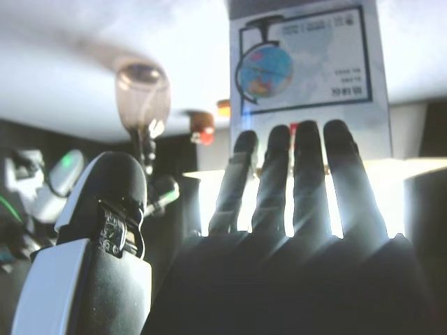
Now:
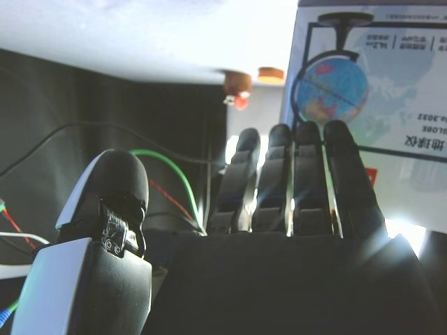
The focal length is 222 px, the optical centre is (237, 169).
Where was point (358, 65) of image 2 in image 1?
[281, 48]
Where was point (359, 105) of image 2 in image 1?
[289, 75]
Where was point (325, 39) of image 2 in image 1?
[253, 37]
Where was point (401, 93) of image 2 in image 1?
[318, 60]
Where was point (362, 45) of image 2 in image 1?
[281, 34]
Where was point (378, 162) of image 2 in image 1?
[316, 115]
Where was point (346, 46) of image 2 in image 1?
[269, 38]
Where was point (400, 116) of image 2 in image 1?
[322, 76]
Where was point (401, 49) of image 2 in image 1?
[309, 31]
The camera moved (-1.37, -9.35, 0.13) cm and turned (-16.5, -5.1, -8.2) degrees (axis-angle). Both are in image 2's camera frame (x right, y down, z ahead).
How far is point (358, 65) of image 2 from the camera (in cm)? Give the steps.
Same point in image 1: (281, 48)
Lens distortion: small
Without the rotation = (281, 48) rotated by (16.5, 5.1, 8.2) degrees = (343, -47)
Disparity in y = -47 - 65 = -112 px
Pixels from centre = -47 - 169 = -216 px
Depth = (focal length * move down - pixels from centre * move ahead) / disparity = (222 * (-9.35) - (-216) * 0.13) / (-112) = (-2075.7 - (-28.08)) / (-112) = -2047.62 / (-112) = 18.3 cm
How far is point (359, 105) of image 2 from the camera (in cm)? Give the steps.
Same point in image 1: (289, 75)
Lens distortion: small
Without the rotation = (289, 75) rotated by (16.5, 5.1, 8.2) degrees = (344, -6)
Disparity in y = -6 - 105 = -111 px
Pixels from centre = -6 - 169 = -175 px
Depth = (focal length * move down - pixels from centre * move ahead) / disparity = (222 * (-9.35) - (-175) * 0.13) / (-111) = (-2075.7 - (-22.75)) / (-111) = -2052.95 / (-111) = 18.5 cm
